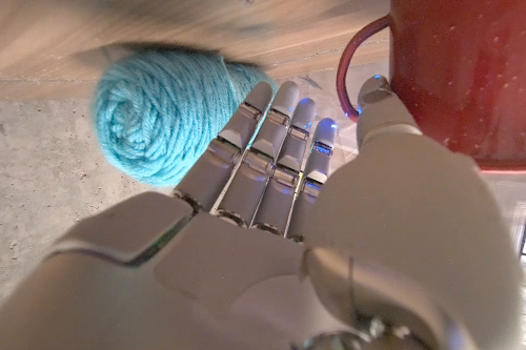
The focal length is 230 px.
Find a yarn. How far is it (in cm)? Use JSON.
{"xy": [155, 116], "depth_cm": 15.5}
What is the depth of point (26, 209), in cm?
38.2
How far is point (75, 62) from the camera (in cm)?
18.3
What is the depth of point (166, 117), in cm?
15.8
